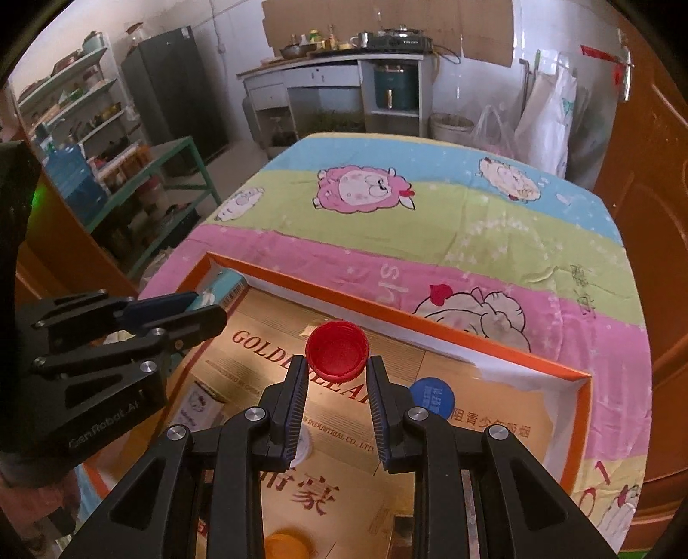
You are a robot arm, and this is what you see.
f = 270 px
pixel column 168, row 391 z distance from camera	16.2 cm
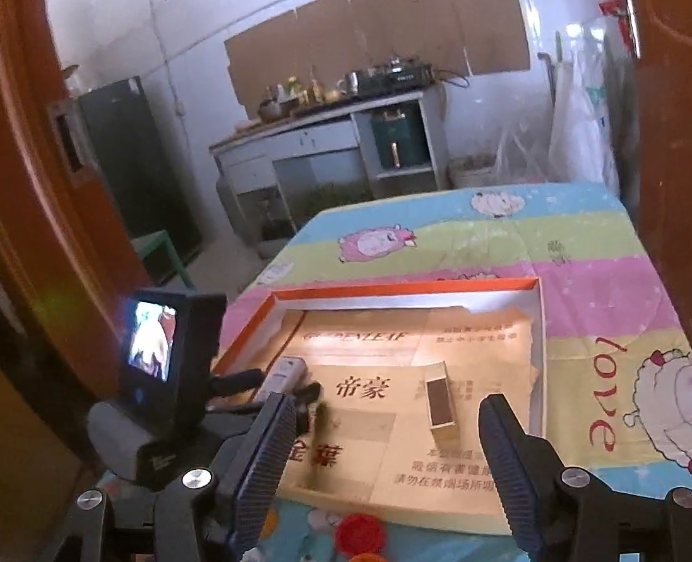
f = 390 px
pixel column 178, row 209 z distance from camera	275.6 cm
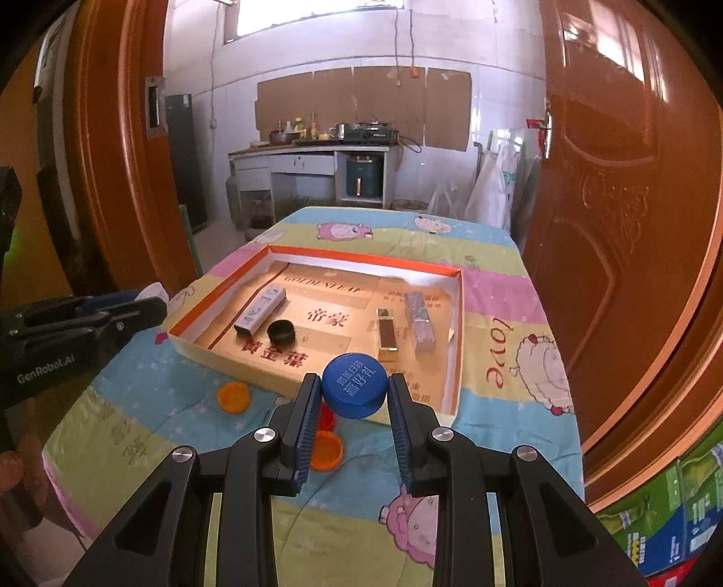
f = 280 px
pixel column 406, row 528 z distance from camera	14.4 cm
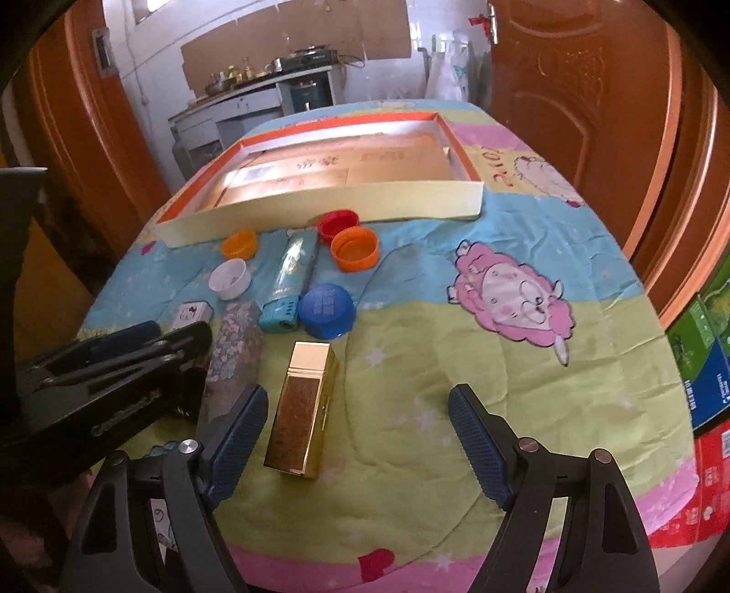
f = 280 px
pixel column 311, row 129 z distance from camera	33.5 cm
